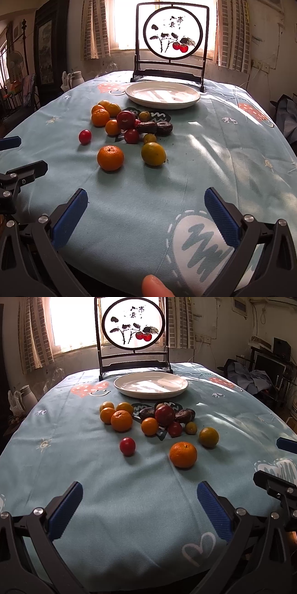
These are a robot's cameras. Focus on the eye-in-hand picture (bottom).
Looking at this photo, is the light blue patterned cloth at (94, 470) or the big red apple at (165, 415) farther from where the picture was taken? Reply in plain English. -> I'd go with the big red apple.
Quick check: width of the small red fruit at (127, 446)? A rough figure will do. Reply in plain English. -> About 1 in.
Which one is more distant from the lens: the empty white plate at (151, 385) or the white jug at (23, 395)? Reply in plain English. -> The white jug.
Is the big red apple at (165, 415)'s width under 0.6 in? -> no
